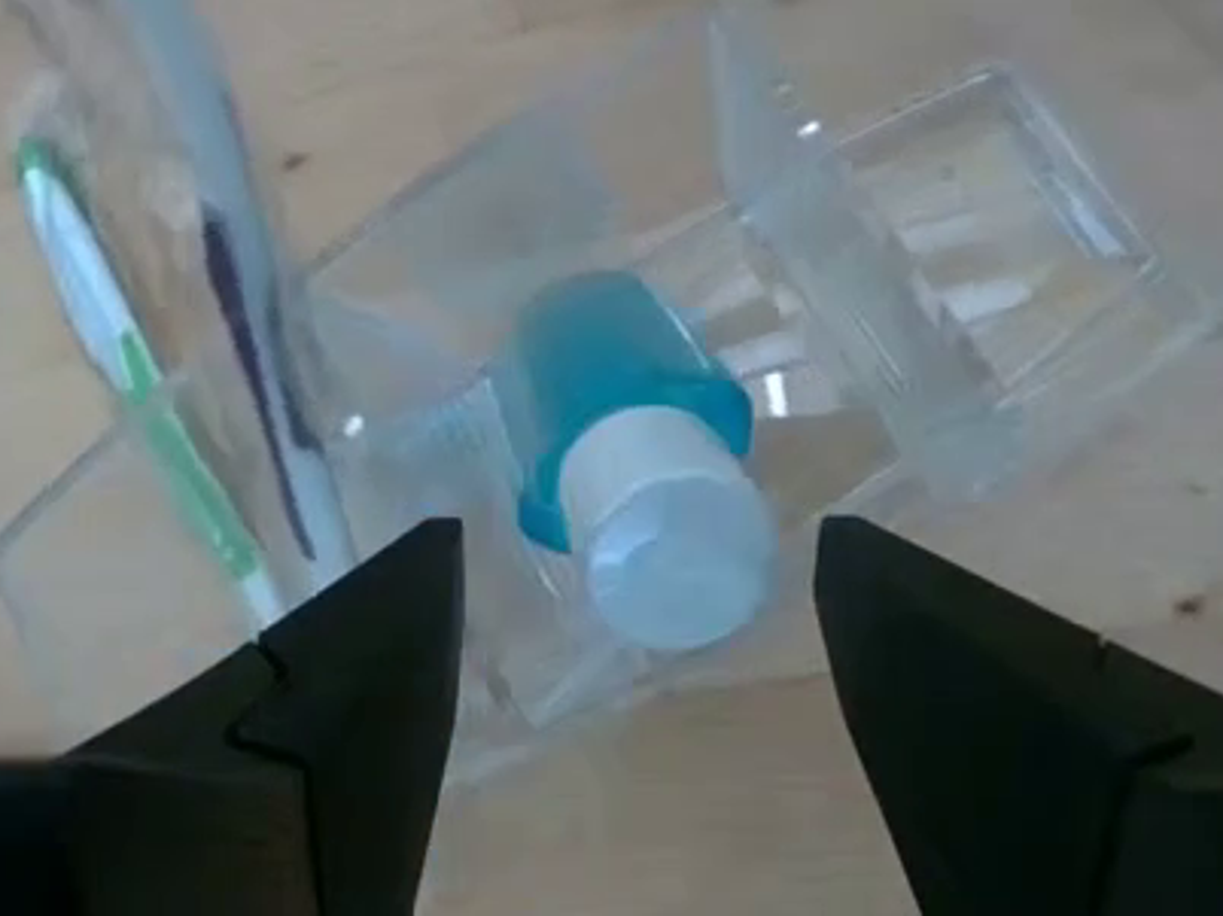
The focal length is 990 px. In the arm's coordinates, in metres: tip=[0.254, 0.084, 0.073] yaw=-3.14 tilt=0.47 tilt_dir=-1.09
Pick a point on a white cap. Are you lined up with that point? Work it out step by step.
White cap: at (667, 515)
Going straight down, the gripper lands at: (634, 550)
Error right in the picture ≈ 0.004 m
Error up in the picture ≈ 0.004 m
Picture right, in the arm's axes = (cos(yaw), sin(yaw)) = (cos(-3.14), sin(-3.14)) = (-1.000, -0.002)
Picture up, in the arm's axes = (-sin(yaw), cos(yaw)) = (0.002, -1.000)
Move = error right · picture right + error up · picture up = 0.004 · (-1.000, -0.002) + 0.004 · (0.002, -1.000) = (-0.004, -0.004) m
Goal = tip + move = (0.254, 0.084) + (-0.004, -0.004) = (0.250, 0.080) m
Length of the move = √((-0.004)² + (-0.004)²) = 0.006 m
Lined up (within 0.02 m)? 0.006 < 0.02, so yes
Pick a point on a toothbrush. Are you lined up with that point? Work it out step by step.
Toothbrush: at (86, 278)
Going straight down, the gripper lands at: (634, 550)
Error right in the picture ≈ -0.149 m
Error up in the picture ≈ 0.052 m
Picture right, in the arm's axes = (cos(yaw), sin(yaw)) = (cos(-3.14), sin(-3.14)) = (-1.000, -0.002)
Picture up, in the arm's axes = (-sin(yaw), cos(yaw)) = (0.002, -1.000)
Move = error right · picture right + error up · picture up = -0.149 · (-1.000, -0.002) + 0.052 · (0.002, -1.000) = (0.149, -0.052) m
Goal = tip + move = (0.254, 0.084) + (0.149, -0.052) = (0.403, 0.032) m
Length of the move = √(0.149² + (-0.052)²) = 0.158 m
Lined up (within 0.02 m)? 0.158 ≥ 0.02, so no
